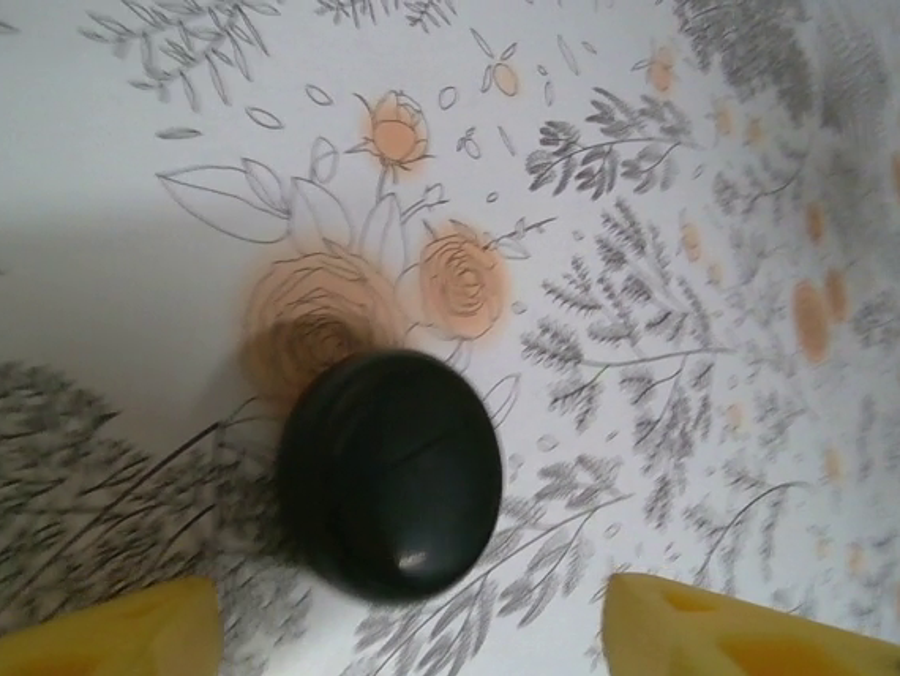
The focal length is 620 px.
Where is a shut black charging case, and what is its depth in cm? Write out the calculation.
Position in the image: (393, 474)
Opposite edges: (389, 349), (389, 604)
Size in the image = 604 − 349 = 255 px
Actual size ≈ 4.5 cm
Depth = focal length × actual size ÷ size in the image = 620 × 4.5 ÷ 255 = 10.9 cm
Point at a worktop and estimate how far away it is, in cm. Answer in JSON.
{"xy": [711, 190], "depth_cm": 24.0}
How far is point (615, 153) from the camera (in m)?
0.201
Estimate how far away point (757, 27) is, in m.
0.287
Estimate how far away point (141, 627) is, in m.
0.075
